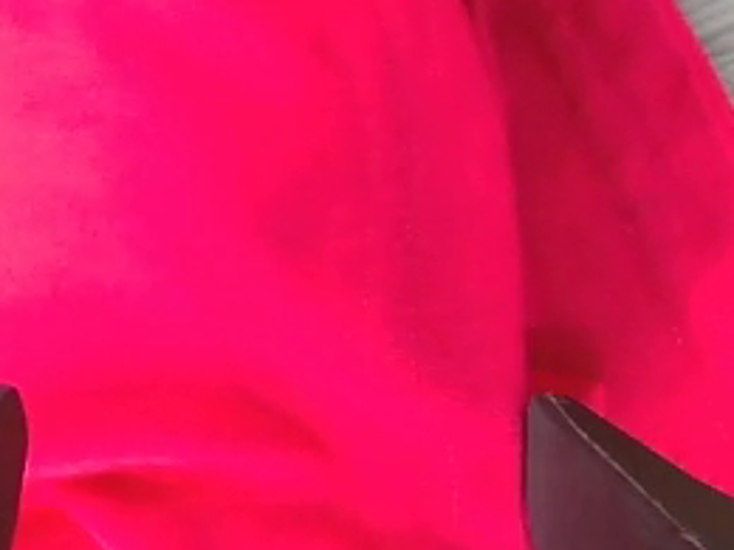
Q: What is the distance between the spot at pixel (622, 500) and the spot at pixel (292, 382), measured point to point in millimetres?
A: 79
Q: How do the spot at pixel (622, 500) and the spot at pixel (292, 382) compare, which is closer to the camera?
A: spot at pixel (622, 500)
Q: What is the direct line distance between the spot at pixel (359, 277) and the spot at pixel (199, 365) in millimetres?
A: 33
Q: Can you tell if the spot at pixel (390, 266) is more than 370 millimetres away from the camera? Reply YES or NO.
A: NO
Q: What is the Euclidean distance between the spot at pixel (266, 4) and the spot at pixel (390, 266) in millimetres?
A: 45
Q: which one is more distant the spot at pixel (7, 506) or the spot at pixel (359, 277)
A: spot at pixel (359, 277)
